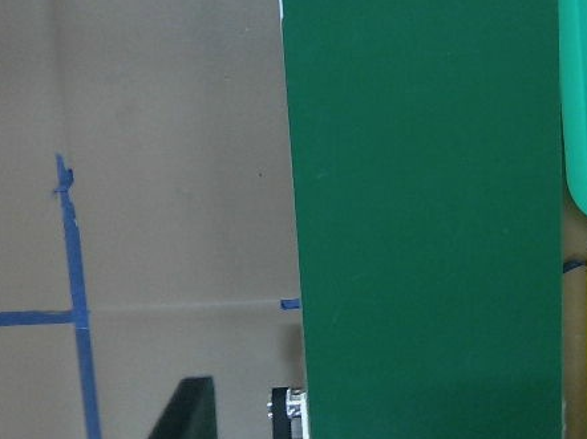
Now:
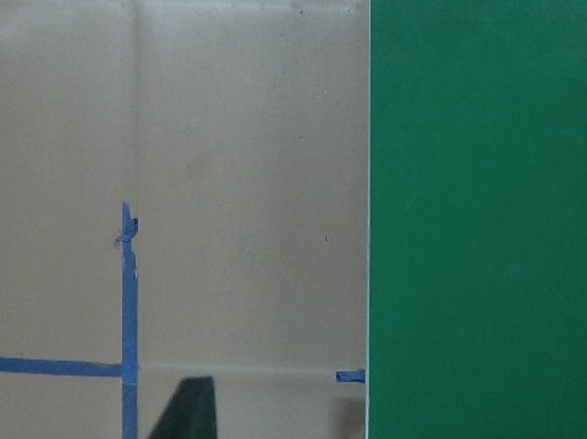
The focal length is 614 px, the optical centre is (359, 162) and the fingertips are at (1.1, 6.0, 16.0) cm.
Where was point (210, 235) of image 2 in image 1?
[146, 179]
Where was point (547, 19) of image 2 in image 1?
out of view
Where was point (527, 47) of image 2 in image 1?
out of view
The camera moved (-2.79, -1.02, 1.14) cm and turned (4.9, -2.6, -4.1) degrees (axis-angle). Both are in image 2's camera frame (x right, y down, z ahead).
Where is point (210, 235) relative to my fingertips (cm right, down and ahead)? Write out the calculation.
Match in image 1: (146, 179)
Lens distortion: small
Corrected for the turn = (146, 179) rotated by (-4.9, 2.6, 4.1) degrees = (173, 217)
Disparity in x = 173 - 210 = -37 px
Pixels from centre = 173 - 359 = -186 px
Depth = (focal length · move right - pixels from centre · move ahead) / disparity = (614 · (-2.79) - (-186) · 1.14) / (-37) = (-1713.06 - (-212.04)) / (-37) = -1501.02 / (-37) = 40.6 cm
Right of the camera = (x - centre x) · depth / focal length = (210 - 359) · 40.6 / 614 = -9.9 cm
Down from the camera = (y - centre y) · depth / focal length = (235 - 162) · 40.6 / 614 = 4.8 cm
Offset = (right, down, depth) - fingertips = (-9.9, 4.8, 40.6) - (1.1, 6.0, 16.0) = (-11.0, -1.2, 24.6) cm
Between the fingers? no
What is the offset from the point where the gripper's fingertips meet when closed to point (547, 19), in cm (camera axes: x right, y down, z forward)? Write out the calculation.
Match in image 1: out of view, so can't triangulate
Depth ≈ 31.5 cm
Right of the camera = (x - centre x) · depth / focal length = (547 - 359) · 31.5 / 614 = 9.6 cm
Down from the camera = (y - centre y) · depth / focal length = (19 - 162) · 31.5 / 614 = -7.3 cm
Offset = (right, down, depth) - fingertips = (9.6, -7.3, 31.5) - (1.1, 6.0, 16.0) = (8.5, -13.3, 15.5) cm
Between the fingers? no
